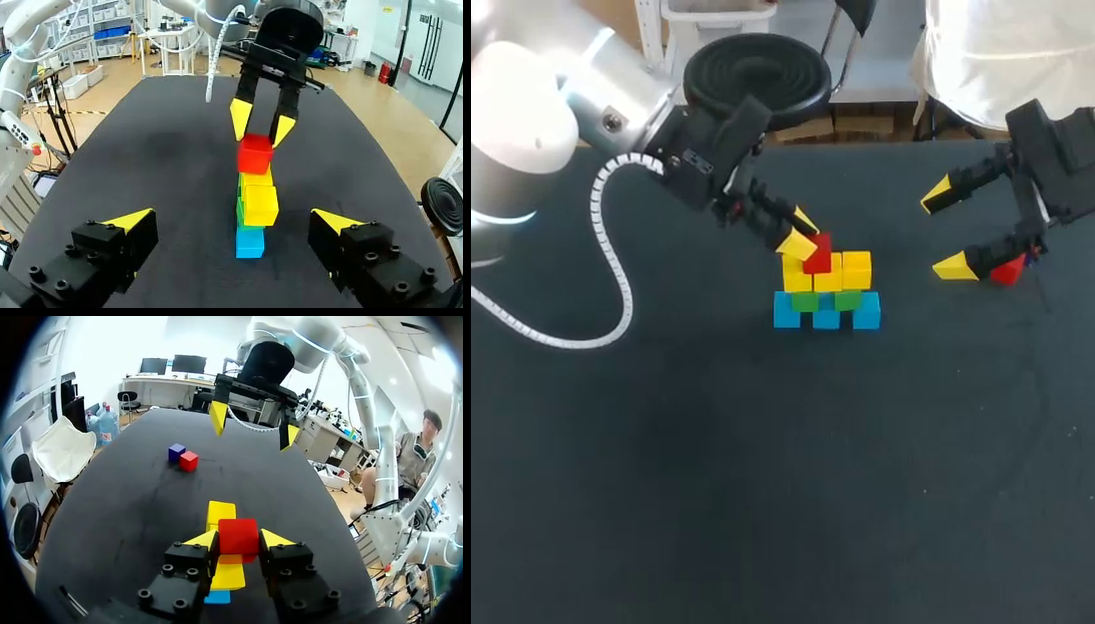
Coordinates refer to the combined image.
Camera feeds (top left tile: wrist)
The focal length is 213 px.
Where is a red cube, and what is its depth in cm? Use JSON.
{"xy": [254, 153], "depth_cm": 20.8}
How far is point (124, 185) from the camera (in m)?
0.30
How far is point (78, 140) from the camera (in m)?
1.53
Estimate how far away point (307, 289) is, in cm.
19.1
